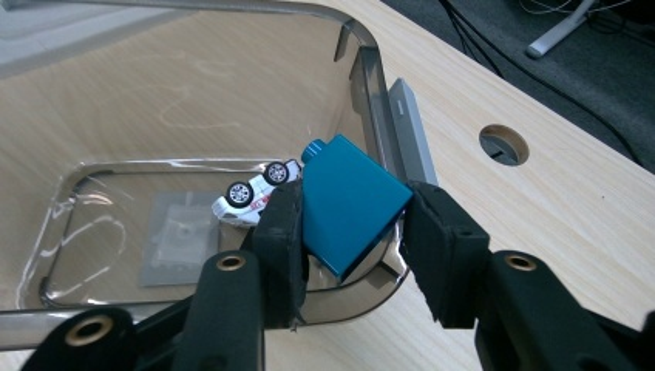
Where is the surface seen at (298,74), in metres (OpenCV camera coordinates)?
(-0.018, -0.071, 0.215)

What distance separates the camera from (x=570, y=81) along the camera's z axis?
4.532 ft

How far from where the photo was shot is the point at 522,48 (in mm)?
1452

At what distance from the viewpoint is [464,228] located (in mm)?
73

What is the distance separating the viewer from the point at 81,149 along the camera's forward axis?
0.26 meters

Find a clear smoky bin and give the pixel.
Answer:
[363,70]

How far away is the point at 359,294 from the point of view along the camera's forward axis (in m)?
0.11

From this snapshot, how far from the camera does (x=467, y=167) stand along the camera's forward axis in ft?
1.00

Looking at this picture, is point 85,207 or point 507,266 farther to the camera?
point 85,207

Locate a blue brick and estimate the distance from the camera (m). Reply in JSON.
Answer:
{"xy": [351, 204], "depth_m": 0.093}

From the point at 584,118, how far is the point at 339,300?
156.3 cm

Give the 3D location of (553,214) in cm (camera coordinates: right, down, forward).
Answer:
(19.8, 2.5, 29.1)

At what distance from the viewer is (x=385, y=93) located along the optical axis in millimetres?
160

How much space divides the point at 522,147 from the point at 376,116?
0.25 metres

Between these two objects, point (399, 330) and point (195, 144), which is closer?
point (399, 330)

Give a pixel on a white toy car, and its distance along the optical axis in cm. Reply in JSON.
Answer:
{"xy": [252, 201], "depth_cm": 21.6}

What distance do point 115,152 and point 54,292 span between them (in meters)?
0.11

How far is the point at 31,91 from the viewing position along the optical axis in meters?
0.23

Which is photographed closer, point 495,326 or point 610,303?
point 495,326
